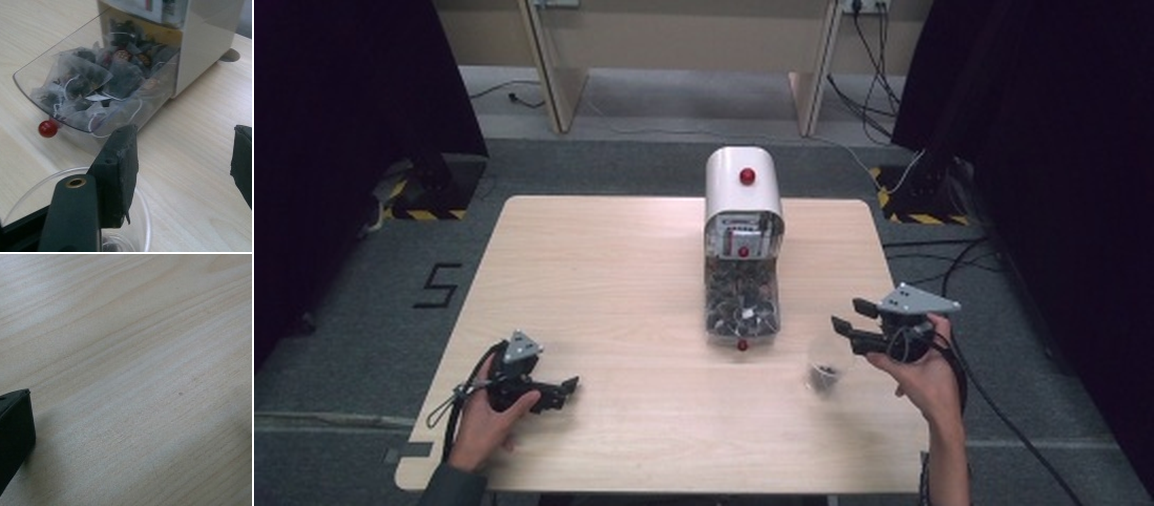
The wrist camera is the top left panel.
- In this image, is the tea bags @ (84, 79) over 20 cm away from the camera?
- Yes
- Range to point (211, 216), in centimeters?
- It's roughly 19.9 cm from the lens.
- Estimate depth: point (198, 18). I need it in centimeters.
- I'd say 21.9 cm.
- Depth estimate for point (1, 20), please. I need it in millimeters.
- I'd estimate 470 mm.
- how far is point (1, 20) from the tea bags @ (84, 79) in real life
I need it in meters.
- 0.329 m
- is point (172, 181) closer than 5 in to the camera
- No
